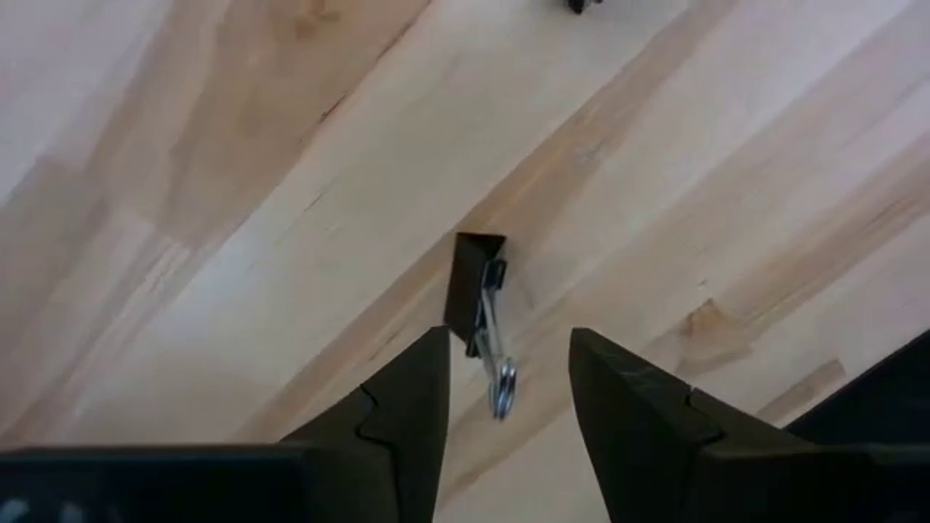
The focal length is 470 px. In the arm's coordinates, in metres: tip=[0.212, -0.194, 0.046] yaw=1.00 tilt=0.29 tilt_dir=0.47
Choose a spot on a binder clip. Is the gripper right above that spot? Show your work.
Binder clip: pixel (480, 297)
Going straight down, the gripper lands at: (476, 282)
Gap right in the image ≈ 0.000 m
Gap up in the image ≈ -0.004 m
Image right, in the arm's axes = (cos(yaw), sin(yaw)) = (cos(1.00), sin(1.00)) = (0.540, 0.841)
Image up, in the arm's axes = (-sin(yaw), cos(yaw)) = (-0.841, 0.540)
Move = gap right × image right + gap up × image up = 0.000 × (0.540, 0.841) + (-0.004) × (-0.841, 0.540) = (0.003, -0.002) m
New position = tip + move = (0.212, -0.194) + (0.003, -0.002) = (0.215, -0.196) m
Length of the move = √(0.003² + (-0.002)²) = 0.004 m
Lined up (within 0.02 m)? 0.004 < 0.02, so yes
